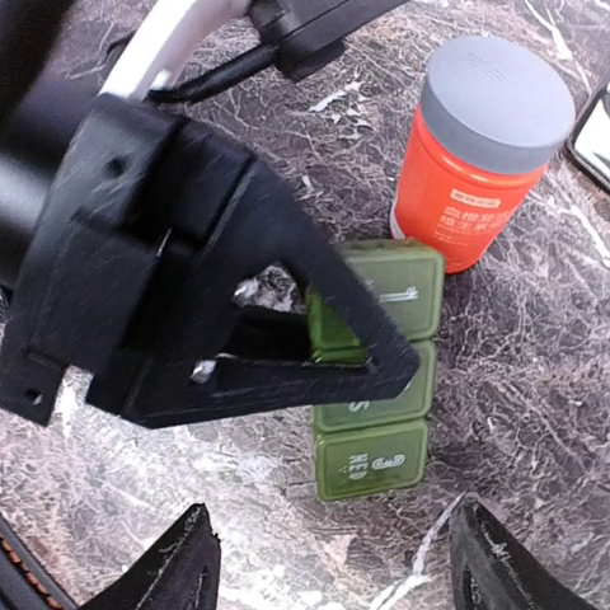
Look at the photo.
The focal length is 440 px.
For someone standing behind the camera and looking the same way, is the orange bottle at pixel (493, 117) to their right or left?

Right

After a quarter turn to the right, which edge would the orange bottle at pixel (493, 117) be closer to, the bottom or top?

Bottom

